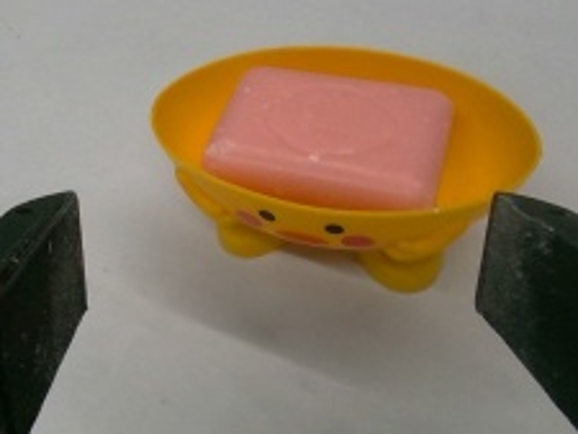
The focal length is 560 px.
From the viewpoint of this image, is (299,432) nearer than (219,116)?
Yes

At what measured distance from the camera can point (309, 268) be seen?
8.59 inches

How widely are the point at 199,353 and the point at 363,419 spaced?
2.39 inches

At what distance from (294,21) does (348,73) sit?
0.120 m

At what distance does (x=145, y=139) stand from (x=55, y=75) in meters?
0.085

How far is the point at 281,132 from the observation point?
0.606ft

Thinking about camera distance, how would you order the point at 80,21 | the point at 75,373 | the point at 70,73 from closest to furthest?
1. the point at 75,373
2. the point at 70,73
3. the point at 80,21

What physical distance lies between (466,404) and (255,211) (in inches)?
3.58

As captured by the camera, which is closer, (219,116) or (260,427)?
(260,427)

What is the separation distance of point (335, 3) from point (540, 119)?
0.438ft

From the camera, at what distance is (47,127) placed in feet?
0.918

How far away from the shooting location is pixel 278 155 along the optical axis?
18.0cm

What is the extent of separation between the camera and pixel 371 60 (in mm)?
206

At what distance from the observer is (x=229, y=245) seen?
22.2 centimetres

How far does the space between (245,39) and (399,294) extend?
0.571ft

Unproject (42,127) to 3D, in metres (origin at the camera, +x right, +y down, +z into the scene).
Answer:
(-0.129, -0.047, 0.280)

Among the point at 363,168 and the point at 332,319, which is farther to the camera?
the point at 332,319

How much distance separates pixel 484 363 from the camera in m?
0.192

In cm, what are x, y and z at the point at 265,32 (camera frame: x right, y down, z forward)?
(-1.3, -10.4, 31.2)

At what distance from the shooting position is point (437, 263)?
0.208 metres

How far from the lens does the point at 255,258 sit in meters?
0.222

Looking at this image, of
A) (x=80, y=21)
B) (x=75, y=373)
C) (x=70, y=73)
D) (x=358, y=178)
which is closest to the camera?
(x=358, y=178)

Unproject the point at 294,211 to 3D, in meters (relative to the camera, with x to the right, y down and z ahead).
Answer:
(0.001, -0.002, 0.166)
